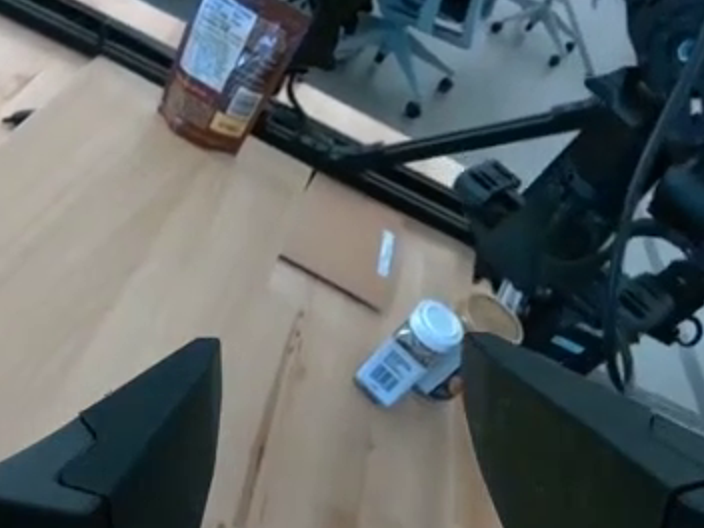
Q1. Tell me how far into the scene the spot at x=365, y=471 sits, measured from the camera. Reply in plain English.
A1. 21.7 inches, roughly.

Q2. Which is at less depth: the spot at x=275, y=89 or the spot at x=485, y=419? Reply in plain English.
A2. The spot at x=485, y=419 is nearer the lens.

Q3. Tell me which of the spot at x=221, y=459 and the spot at x=399, y=387 is more distant from the lens. Reply in plain English.
A3. The spot at x=399, y=387 is farther.

Q4. Determine whether the spot at x=45, y=373 is positioned at a distance of less than 5 inches from the camera.
A4. No.

Q5. How far is the spot at x=333, y=249 from me, looking through this camera? Reply in plain English.
A5. I'd say 28.0 inches.

